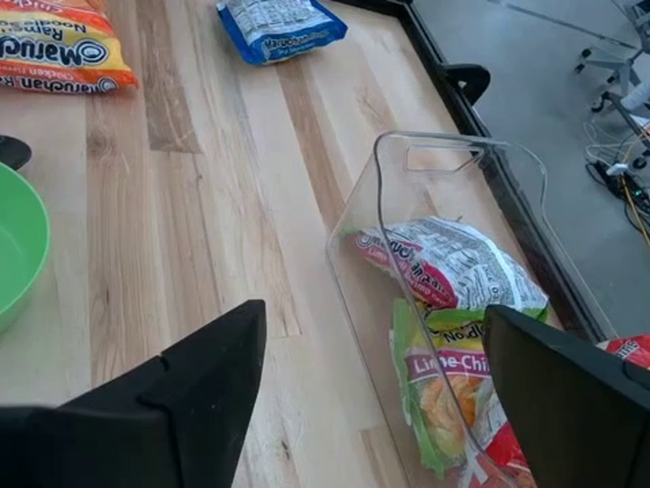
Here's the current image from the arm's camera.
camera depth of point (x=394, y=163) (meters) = 0.320
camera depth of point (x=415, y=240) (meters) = 0.329
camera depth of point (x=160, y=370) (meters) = 0.069
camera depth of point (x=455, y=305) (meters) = 0.273
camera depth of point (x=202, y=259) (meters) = 0.313
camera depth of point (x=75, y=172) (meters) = 0.310
